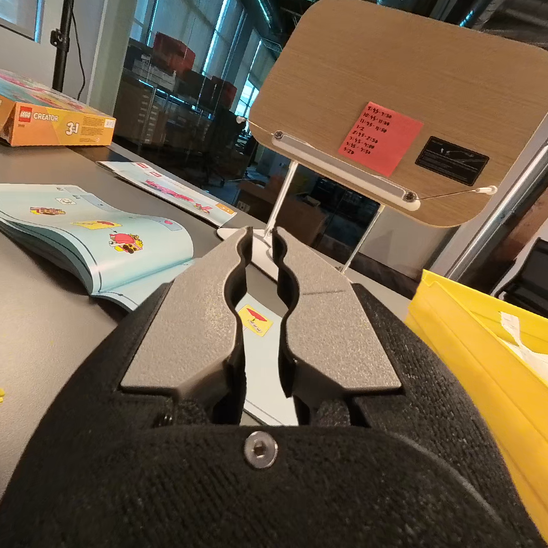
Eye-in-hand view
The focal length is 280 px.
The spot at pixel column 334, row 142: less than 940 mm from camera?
yes
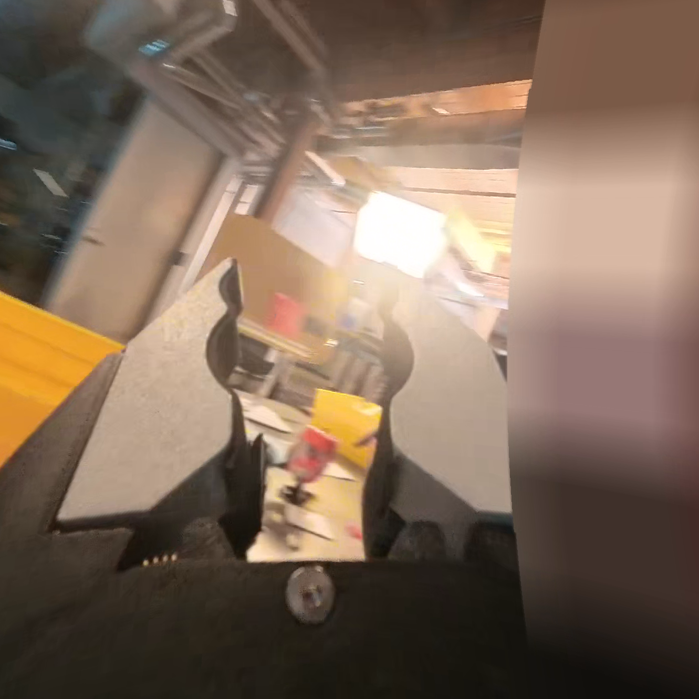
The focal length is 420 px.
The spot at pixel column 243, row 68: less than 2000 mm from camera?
no
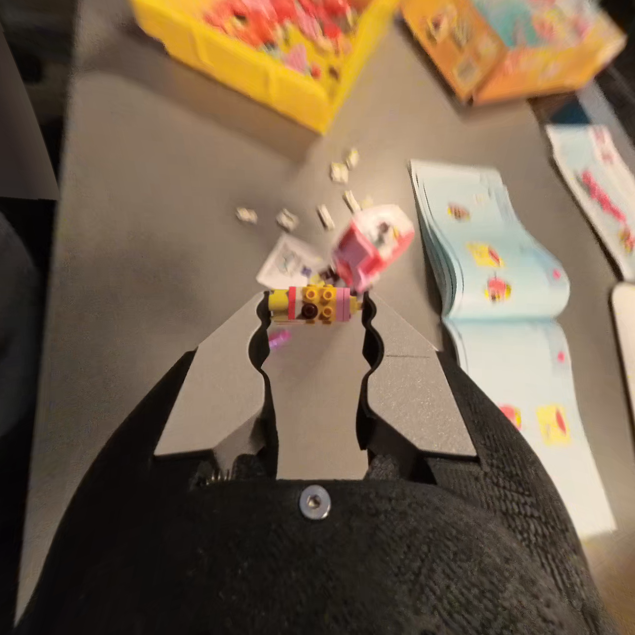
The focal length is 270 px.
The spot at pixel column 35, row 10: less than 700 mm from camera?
no
